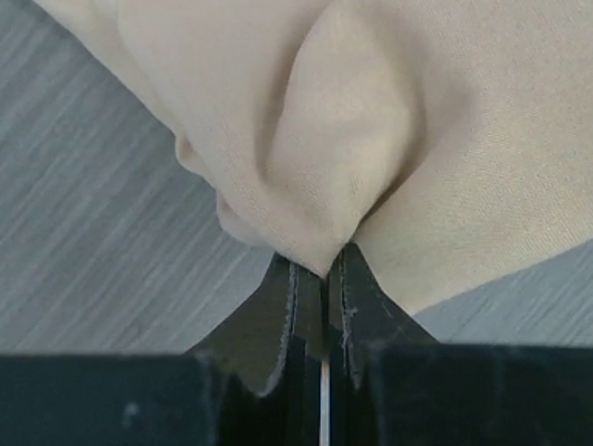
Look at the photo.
(1) In terms of depth, which comes first from the camera: point (180, 73) or point (389, 329)? Answer in a sentence.
Solution: That would be point (389, 329).
(2) Where along the depth axis is point (98, 161), counting from the camera? Tell me briefly.
Solution: About 0.273 m.
(3) In this picture, how far from the camera is point (16, 336)? Tell me briefly.
Solution: About 0.287 m.
